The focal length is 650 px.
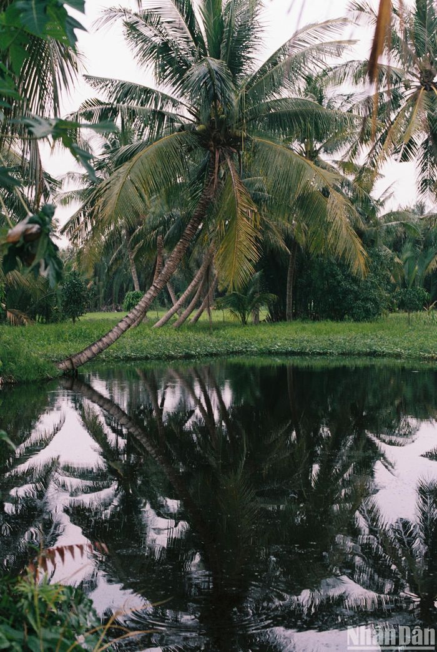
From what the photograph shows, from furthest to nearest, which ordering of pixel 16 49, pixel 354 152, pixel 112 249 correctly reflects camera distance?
pixel 112 249, pixel 354 152, pixel 16 49

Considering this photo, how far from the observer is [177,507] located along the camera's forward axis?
203 inches

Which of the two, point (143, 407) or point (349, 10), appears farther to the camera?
point (143, 407)

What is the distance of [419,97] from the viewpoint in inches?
508

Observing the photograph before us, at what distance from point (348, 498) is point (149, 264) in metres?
24.8

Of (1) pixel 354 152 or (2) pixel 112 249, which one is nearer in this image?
(1) pixel 354 152

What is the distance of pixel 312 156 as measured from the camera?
2330cm

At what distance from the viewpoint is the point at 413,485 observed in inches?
227

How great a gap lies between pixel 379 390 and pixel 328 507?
6.52 meters

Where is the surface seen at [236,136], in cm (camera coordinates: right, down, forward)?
(36, -371, 1273)

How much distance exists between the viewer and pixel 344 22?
38.0 feet

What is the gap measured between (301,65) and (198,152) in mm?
2733

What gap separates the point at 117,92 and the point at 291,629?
37.9 ft

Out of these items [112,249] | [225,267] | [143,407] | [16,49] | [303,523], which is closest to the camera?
[16,49]

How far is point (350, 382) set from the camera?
12.5m

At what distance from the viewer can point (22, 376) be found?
474 inches

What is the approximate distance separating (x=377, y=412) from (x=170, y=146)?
20.3 feet

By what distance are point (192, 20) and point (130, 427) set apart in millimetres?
8274

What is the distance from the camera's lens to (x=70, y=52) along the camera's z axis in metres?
7.57

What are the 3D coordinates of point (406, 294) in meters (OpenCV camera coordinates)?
(8.94, -1.49, 30.95)

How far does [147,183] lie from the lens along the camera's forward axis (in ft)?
39.2

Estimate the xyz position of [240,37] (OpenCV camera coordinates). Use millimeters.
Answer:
(431, -5605, 12625)

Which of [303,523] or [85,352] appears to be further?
[85,352]
